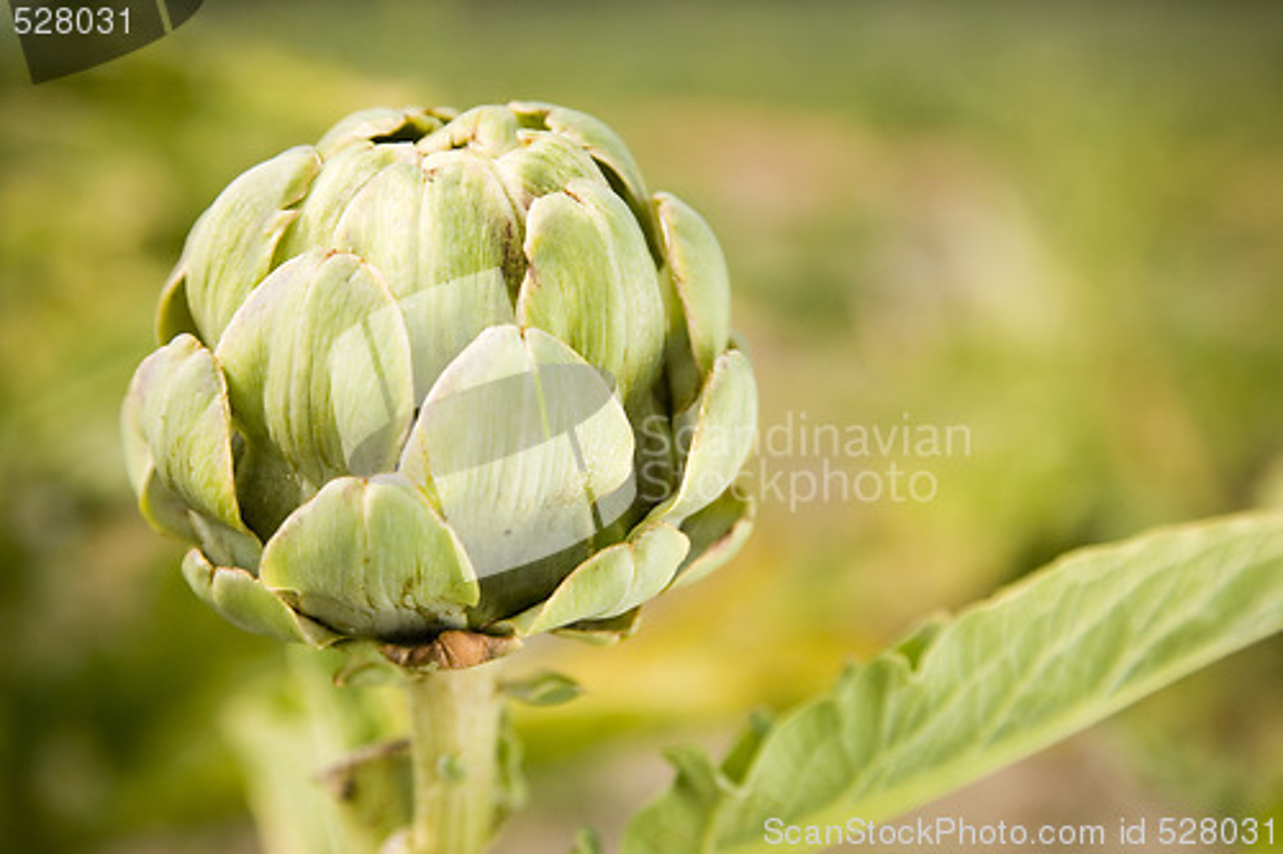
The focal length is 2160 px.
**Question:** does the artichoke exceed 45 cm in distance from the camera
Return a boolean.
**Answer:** false

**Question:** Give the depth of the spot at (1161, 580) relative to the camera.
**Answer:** 37.5 cm

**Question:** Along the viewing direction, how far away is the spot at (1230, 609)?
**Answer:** 37.6 cm

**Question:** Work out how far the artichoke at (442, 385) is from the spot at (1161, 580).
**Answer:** 13.2 cm

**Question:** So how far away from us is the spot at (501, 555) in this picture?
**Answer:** 34.1 cm

